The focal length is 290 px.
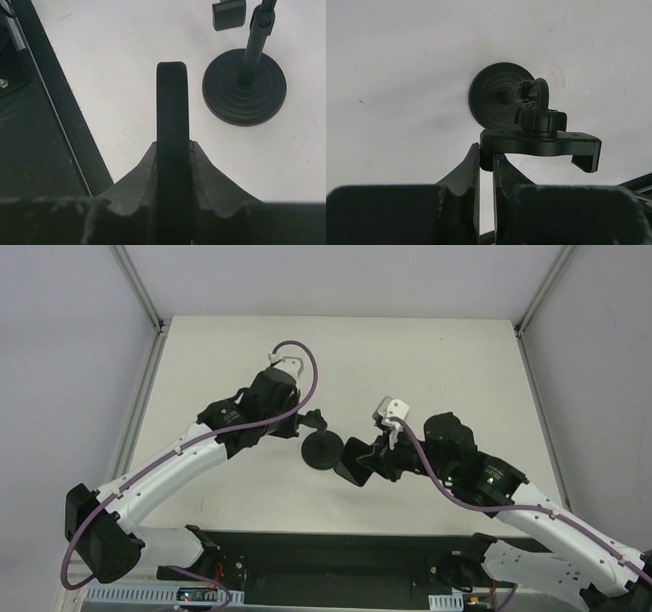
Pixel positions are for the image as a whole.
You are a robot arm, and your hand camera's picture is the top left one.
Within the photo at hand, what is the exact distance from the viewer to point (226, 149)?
369 millimetres

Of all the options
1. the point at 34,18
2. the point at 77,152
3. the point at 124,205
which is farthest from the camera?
the point at 34,18

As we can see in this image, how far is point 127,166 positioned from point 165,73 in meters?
0.277

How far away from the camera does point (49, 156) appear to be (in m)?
0.398

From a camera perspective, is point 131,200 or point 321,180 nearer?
point 131,200

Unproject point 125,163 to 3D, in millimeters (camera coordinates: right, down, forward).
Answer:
(-48, 54, 382)

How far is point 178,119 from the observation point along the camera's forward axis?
0.113 m

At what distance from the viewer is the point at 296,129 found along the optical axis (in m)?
0.363

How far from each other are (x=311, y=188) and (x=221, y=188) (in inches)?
12.14

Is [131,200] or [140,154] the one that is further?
[140,154]

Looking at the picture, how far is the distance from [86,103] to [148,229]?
1.193 ft

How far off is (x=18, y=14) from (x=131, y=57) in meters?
0.223

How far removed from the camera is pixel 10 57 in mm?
447

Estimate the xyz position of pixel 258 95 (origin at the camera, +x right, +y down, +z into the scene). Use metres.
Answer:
(0.126, -0.035, 0.370)

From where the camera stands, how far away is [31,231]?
33mm

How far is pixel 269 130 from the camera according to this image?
1.206ft

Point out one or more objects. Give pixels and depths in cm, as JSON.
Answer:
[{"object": "phone", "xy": [171, 103], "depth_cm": 11.5}]

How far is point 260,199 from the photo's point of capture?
1.134 feet
